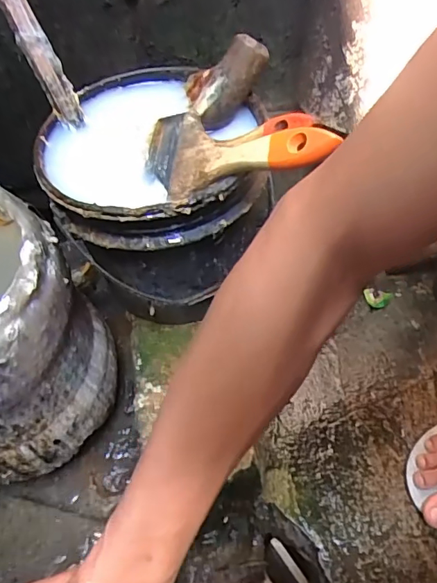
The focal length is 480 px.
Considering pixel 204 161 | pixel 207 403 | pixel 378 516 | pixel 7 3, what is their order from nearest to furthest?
1. pixel 207 403
2. pixel 204 161
3. pixel 7 3
4. pixel 378 516

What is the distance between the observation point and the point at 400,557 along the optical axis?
454 mm

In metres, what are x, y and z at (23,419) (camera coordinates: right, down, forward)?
(-0.183, 0.121, 0.456)

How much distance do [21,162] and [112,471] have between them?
398mm

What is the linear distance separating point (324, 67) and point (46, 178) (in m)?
0.278

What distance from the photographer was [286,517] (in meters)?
0.478

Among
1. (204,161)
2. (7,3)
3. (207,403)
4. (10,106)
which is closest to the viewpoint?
(207,403)

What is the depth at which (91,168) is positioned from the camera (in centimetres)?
42.1

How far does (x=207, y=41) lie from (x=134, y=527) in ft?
1.565

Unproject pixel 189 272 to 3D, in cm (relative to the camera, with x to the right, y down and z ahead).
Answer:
(-2.7, -1.8, 44.2)

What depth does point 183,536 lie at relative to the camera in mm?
270

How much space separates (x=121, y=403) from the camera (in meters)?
0.628

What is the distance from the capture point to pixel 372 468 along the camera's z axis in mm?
503

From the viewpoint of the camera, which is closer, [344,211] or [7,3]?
[344,211]

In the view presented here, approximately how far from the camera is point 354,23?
0.417m

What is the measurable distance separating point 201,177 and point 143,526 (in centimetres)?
24.3

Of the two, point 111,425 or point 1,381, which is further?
point 111,425

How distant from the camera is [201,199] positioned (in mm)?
360

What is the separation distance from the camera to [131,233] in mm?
387

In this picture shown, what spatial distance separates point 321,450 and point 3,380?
32.1 cm

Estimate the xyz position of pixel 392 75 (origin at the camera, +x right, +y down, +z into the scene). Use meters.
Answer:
(0.160, -0.200, 0.448)

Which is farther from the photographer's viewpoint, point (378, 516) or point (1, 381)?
point (378, 516)

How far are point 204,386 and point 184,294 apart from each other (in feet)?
0.711
